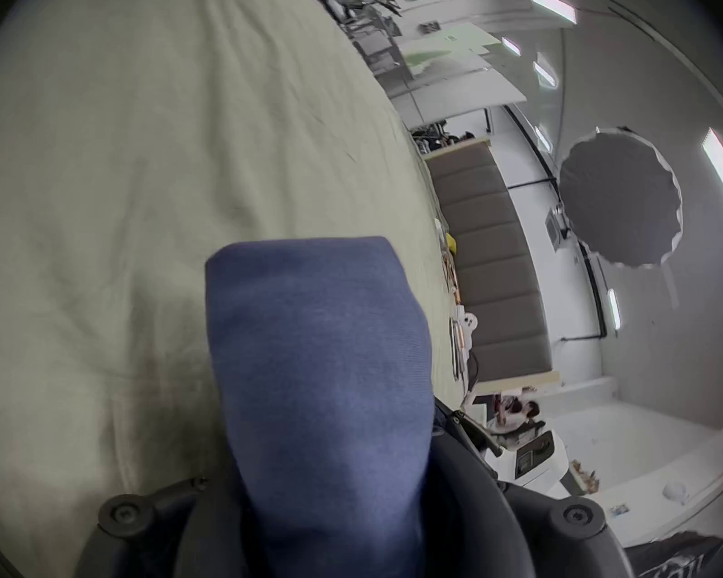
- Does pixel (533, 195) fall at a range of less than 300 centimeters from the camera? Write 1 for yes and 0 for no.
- 0
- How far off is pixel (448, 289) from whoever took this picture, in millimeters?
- about 767 millimeters
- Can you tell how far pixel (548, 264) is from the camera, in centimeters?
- about 544.0 centimeters
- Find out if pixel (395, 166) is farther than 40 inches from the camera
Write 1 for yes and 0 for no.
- 0
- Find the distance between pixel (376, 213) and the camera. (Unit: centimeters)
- about 28.4 centimeters
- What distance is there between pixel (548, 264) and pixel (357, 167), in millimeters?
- about 7050 millimeters
